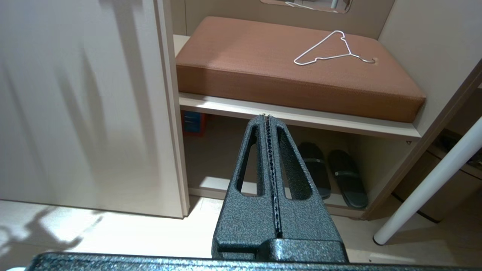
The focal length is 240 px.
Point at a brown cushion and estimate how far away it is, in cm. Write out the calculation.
Pixel: (271, 71)
Edge pixels: (180, 51), (415, 83)
Apparent size = √((415 - 180)² + (83 - 51)²) = 237 px
True size ≈ 66.8 cm
Depth = focal length · true size / apparent size = 240 · 66.8 / 237 = 67.6 cm
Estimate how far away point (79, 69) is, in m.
0.508
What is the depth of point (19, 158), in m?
0.716
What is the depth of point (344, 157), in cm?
101.2
